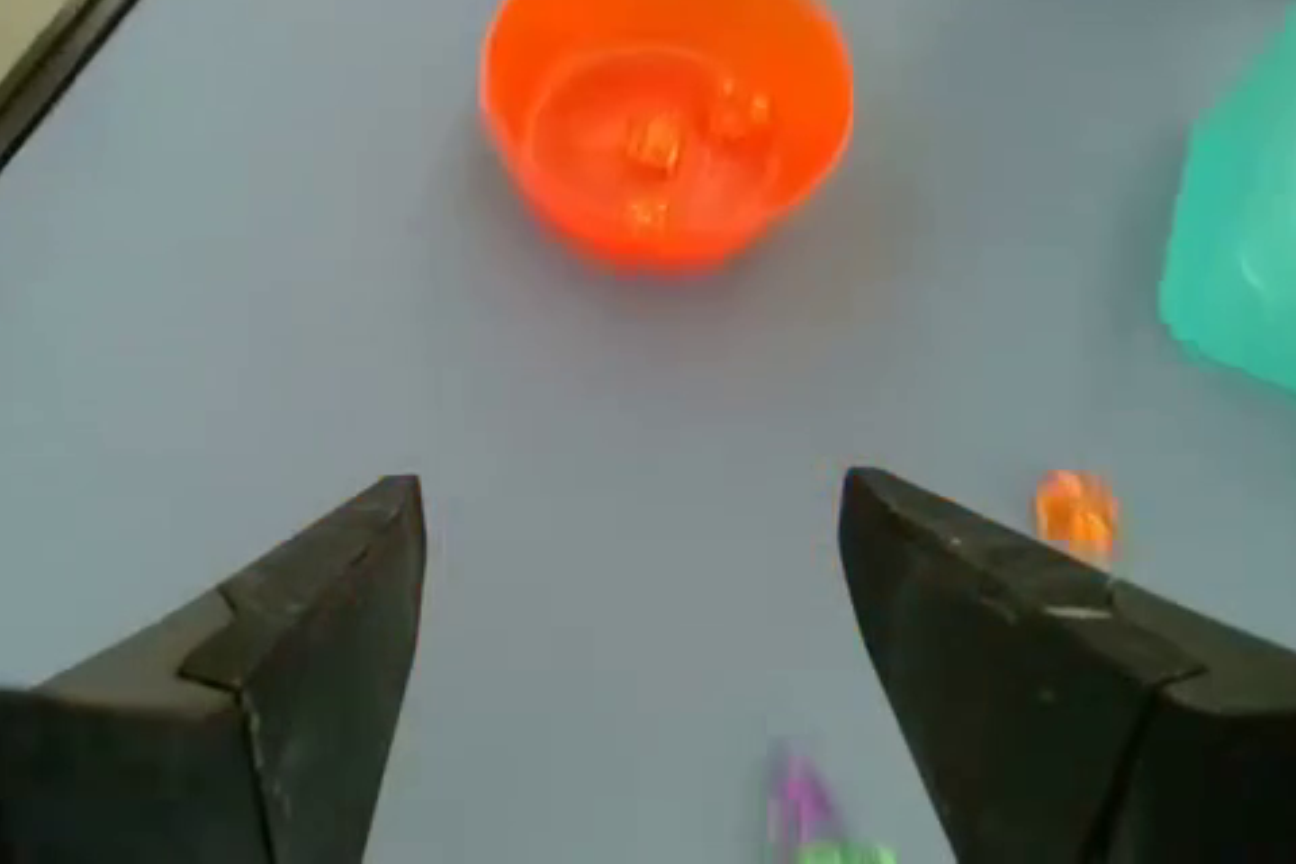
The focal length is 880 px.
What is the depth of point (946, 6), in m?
0.35
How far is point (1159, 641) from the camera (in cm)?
6.7
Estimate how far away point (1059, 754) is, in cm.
6.7
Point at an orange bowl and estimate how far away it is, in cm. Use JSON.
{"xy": [665, 87], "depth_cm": 32.3}
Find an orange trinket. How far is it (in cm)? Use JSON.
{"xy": [1073, 514], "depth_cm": 26.9}
